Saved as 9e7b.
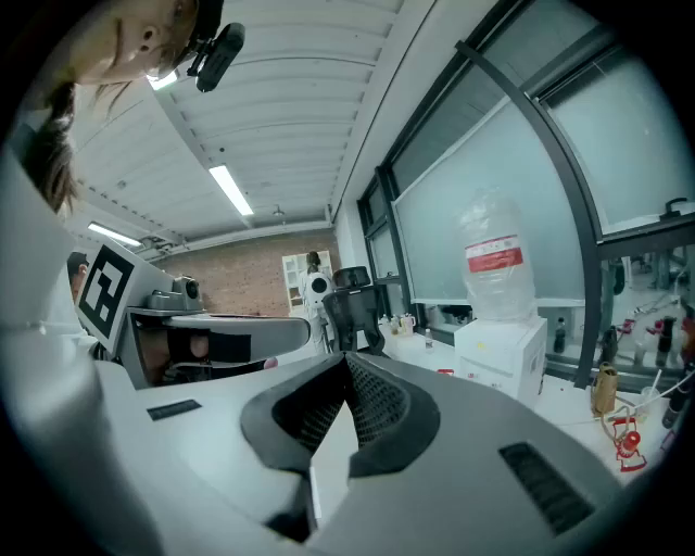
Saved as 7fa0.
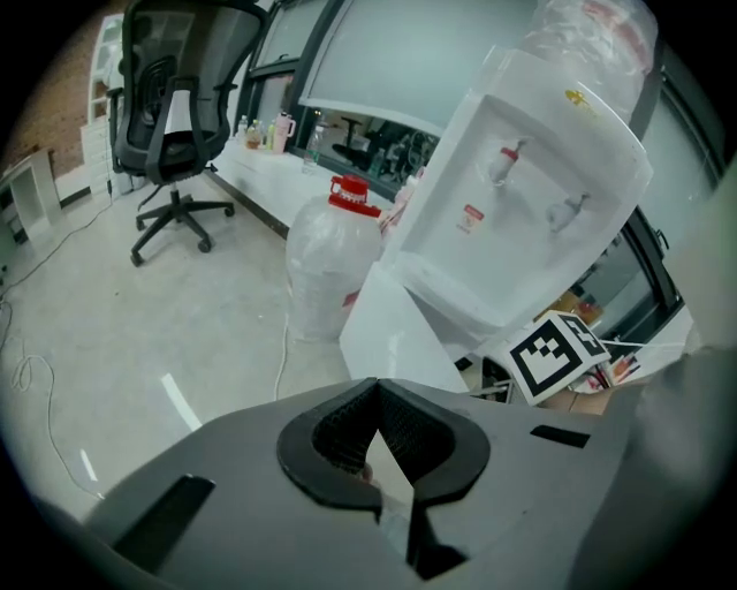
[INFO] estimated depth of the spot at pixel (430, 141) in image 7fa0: 0.68 m
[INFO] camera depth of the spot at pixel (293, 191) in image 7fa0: 0.74 m
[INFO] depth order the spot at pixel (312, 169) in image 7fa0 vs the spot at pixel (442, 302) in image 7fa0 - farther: the spot at pixel (312, 169) in image 7fa0
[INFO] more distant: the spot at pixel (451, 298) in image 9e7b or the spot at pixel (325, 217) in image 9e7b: the spot at pixel (325, 217) in image 9e7b
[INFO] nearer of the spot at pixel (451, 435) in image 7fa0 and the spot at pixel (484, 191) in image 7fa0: the spot at pixel (451, 435) in image 7fa0
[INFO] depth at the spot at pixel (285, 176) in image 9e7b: 2.18 m
